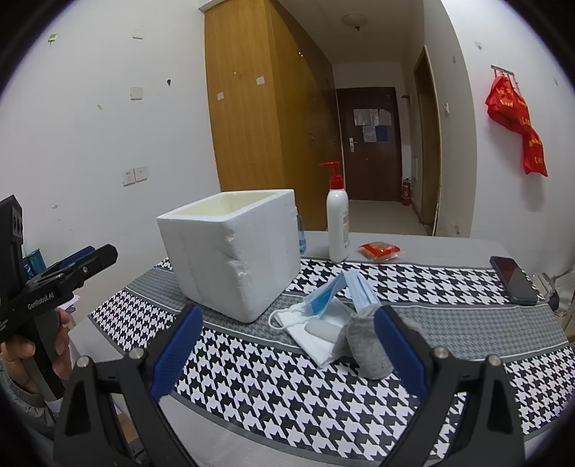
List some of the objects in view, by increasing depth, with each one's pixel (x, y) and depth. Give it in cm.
- gray cloth: [358, 339]; 20.0 cm
- white styrofoam box: [232, 254]; 26.1 cm
- blue face mask: [315, 304]; 30.0 cm
- white cloth: [337, 313]; 30.2 cm
- white pump bottle: [337, 198]; 39.7 cm
- red plastic bag: [377, 252]; 41.9 cm
- gray cloth: [158, 285]; 43.3 cm
- wooden wardrobe: [272, 96]; 124.4 cm
- brown door: [427, 101]; 179.2 cm
- brown door: [369, 117]; 307.7 cm
- red fire extinguisher: [406, 197]; 321.6 cm

